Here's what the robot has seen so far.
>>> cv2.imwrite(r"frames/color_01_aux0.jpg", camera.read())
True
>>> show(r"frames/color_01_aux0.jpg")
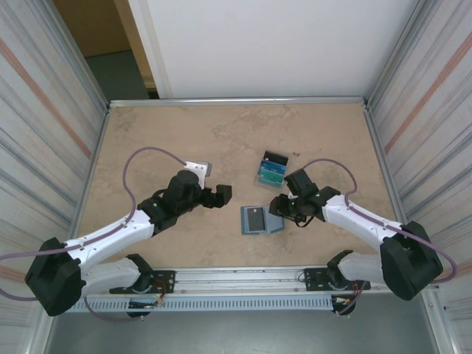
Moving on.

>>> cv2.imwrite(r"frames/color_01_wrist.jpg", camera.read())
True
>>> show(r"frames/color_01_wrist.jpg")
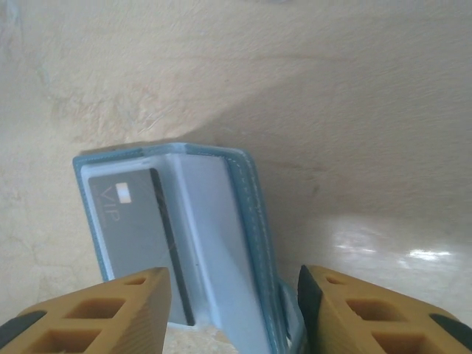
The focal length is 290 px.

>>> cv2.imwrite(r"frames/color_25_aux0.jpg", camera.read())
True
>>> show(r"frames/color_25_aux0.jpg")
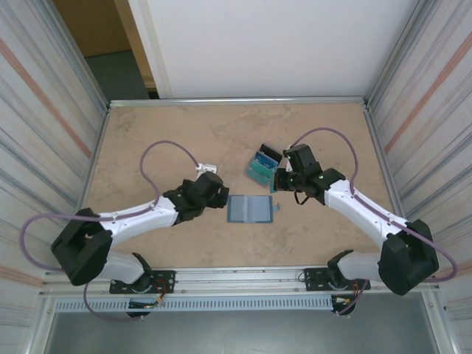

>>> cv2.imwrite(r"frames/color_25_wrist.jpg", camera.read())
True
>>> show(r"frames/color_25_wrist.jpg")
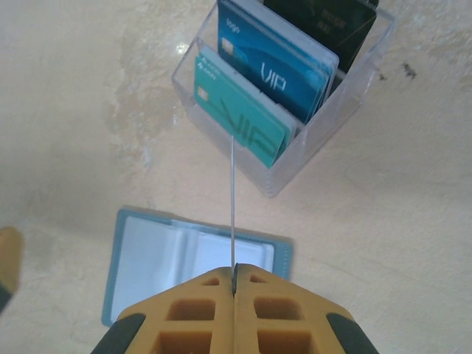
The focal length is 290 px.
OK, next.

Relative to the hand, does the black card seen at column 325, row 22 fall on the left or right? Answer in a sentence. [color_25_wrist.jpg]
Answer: In the photo, the black card seen at column 325, row 22 is found to the right of the gripper.
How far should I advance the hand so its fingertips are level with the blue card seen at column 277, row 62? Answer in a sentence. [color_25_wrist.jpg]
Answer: The forward offset of the blue card seen at column 277, row 62 from the gripper's fingertips along the gripper's pointing direction is 11.2 centimetres.
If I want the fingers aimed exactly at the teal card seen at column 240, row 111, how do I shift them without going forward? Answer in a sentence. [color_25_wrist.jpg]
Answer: Getting the TCP in line with the teal card seen at column 240, row 111 takes 0.2 centimetres to the right and 2.4 centimetres up.
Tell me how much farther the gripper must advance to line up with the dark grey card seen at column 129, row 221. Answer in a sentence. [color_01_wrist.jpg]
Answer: The along-axis distance from the fingertips to the dark grey card seen at column 129, row 221 works out to 5.9 centimetres.
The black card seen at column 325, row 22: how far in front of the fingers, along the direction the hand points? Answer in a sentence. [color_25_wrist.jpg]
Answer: Ignoring sideways offset, the black card seen at column 325, row 22 is ahead of the fingertips along the approach axis by 10.6 centimetres.
